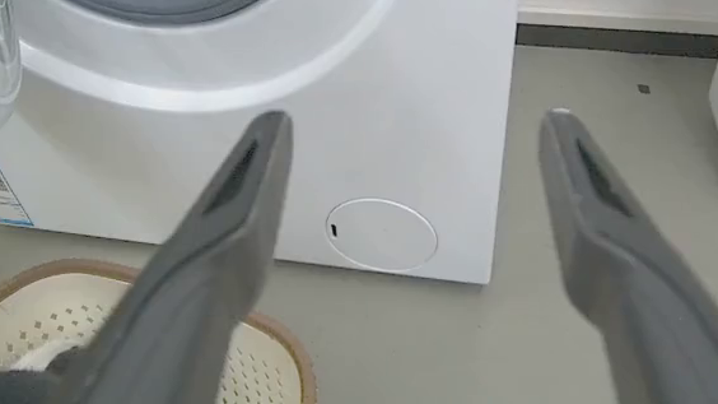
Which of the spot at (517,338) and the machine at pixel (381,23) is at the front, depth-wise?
machine at pixel (381,23)
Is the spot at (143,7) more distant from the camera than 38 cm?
Yep
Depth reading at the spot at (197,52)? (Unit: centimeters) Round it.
54
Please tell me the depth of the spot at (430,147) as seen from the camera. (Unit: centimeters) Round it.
54
